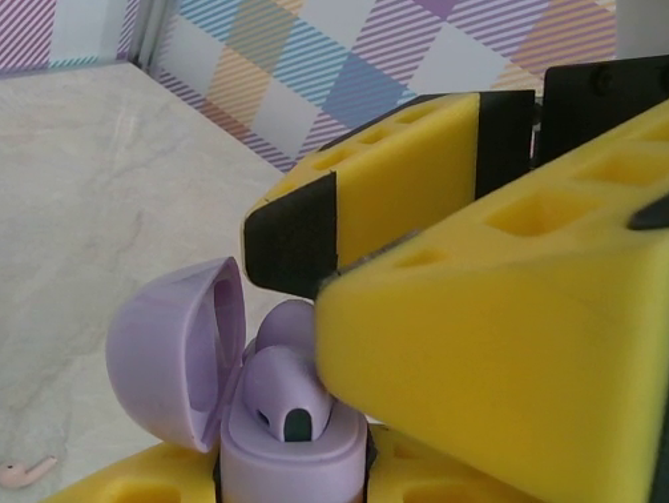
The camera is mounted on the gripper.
Input: What depth would a depth sensor at the camera report for the lilac charging case at (285, 494)?
Output: 62 millimeters
Input: Is it the spot at (25, 355) or the pale pink earbud at (25, 471) that's farther from the camera?
Output: the spot at (25, 355)
Input: Tell me the distance from the camera to the spot at (471, 374).
Output: 58 millimeters
Input: What's the distance from my viewpoint to the spot at (85, 230)?
Output: 457 millimeters
Input: Is the spot at (83, 13) or is the spot at (23, 395) the farther one from the camera?
Output: the spot at (83, 13)
Input: Distance of the spot at (452, 232) from the lens?
Output: 66 millimeters
Input: What's the camera depth reading for the spot at (362, 437)?
Output: 69 millimeters
